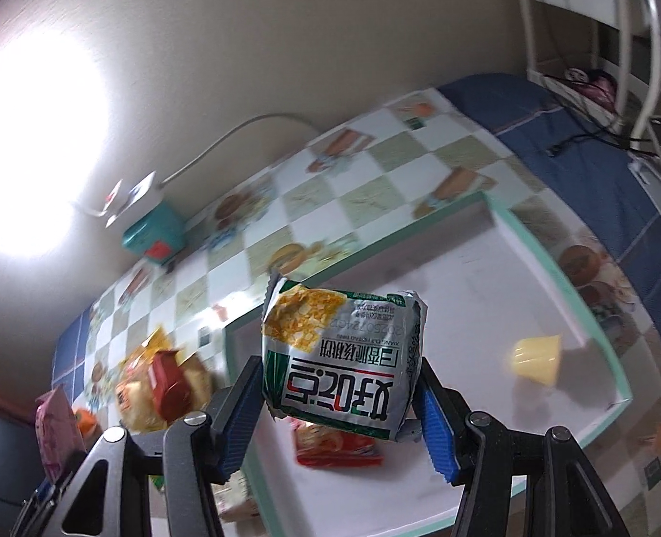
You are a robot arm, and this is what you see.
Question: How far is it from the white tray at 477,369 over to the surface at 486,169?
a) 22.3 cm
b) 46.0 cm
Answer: a

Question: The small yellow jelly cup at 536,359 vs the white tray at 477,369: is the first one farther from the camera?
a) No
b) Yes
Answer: a

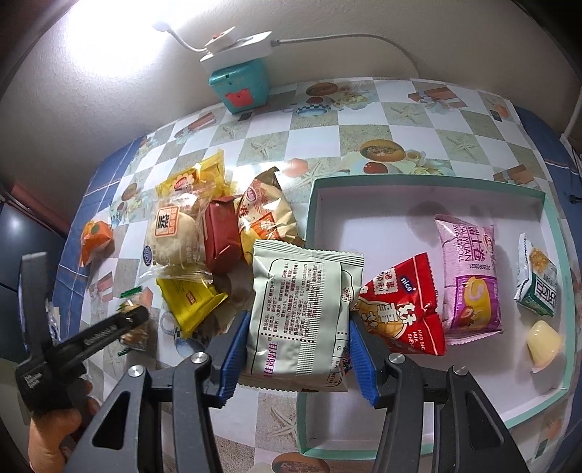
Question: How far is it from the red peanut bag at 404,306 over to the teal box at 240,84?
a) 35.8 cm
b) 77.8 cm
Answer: a

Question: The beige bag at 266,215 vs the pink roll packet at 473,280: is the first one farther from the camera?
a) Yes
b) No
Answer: a

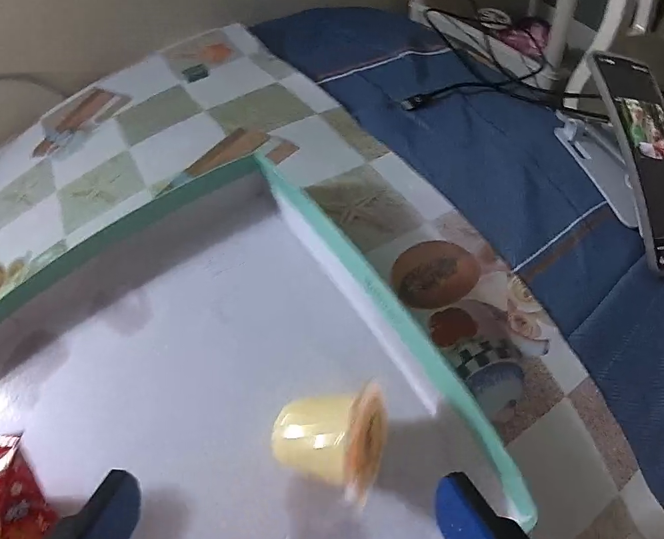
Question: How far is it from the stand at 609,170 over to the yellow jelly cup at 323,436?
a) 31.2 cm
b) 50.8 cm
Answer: a

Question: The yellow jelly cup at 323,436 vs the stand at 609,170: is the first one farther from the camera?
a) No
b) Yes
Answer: a

